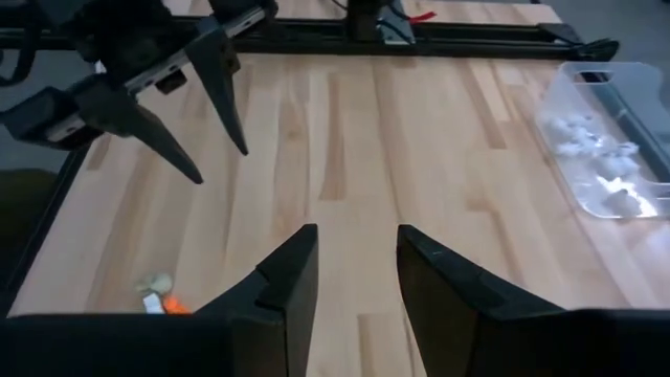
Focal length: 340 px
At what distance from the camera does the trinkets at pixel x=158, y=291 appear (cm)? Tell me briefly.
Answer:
31.5 cm, roughly.
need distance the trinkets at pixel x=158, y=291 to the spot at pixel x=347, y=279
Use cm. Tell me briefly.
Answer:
17.8 cm
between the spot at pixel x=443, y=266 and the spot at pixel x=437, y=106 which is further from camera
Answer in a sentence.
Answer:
The spot at pixel x=437, y=106 sits farther back.
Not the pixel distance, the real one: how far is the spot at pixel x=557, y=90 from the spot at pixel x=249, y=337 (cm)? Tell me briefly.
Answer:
Close to 52.6 cm.
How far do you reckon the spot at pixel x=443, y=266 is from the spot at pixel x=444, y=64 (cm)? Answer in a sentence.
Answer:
The distance is about 55.0 cm.
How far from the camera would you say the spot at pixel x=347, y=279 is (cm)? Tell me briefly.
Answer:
Depth: 34.0 cm.
